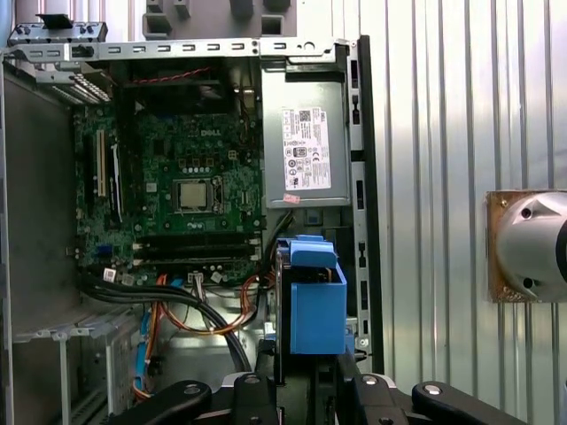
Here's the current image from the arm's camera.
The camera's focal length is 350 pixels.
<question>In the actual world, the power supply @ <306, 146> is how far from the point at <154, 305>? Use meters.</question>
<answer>~0.251 meters</answer>
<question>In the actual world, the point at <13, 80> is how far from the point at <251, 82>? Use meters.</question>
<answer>~0.244 meters</answer>
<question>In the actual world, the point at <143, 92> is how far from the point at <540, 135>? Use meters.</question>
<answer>~0.534 meters</answer>
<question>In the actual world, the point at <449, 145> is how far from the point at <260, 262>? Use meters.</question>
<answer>~0.314 meters</answer>
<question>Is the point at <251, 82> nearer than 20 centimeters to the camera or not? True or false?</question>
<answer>false</answer>
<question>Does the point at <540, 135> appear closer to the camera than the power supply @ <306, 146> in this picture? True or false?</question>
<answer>false</answer>
